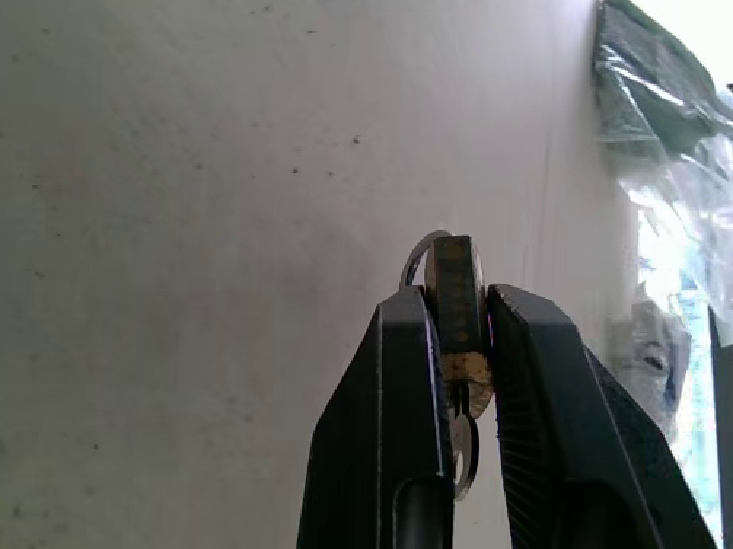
Give me the range from the camera to pixel x=681, y=166. Use metres. Tell me briefly.
The distance from the camera to pixel x=681, y=166 is 0.468 m.
What distance is pixel x=314, y=184 from the camera at? Use metres. Tell me briefly.
The distance from the camera to pixel x=314, y=184 is 0.139 m.
How far does pixel x=408, y=35 lie from the point of view of this shot? Use metres. Tell me briefly.
The range from the camera to pixel x=408, y=35 is 0.186 m.
How far off is pixel x=64, y=200 from whoever took this picture? Use metres. Tell me briefly.
From where the picture was taken, pixel x=64, y=200 is about 0.083 m away.
Which is at less depth: pixel x=503, y=446 or pixel x=190, y=447? Tell me briefly.
Of pixel x=503, y=446 and pixel x=190, y=447, the shallower in depth is pixel x=503, y=446.
Need depth of pixel x=181, y=511 from the camera. Use metres. Tell me briefly.
The camera sees pixel x=181, y=511 at a depth of 0.097 m.
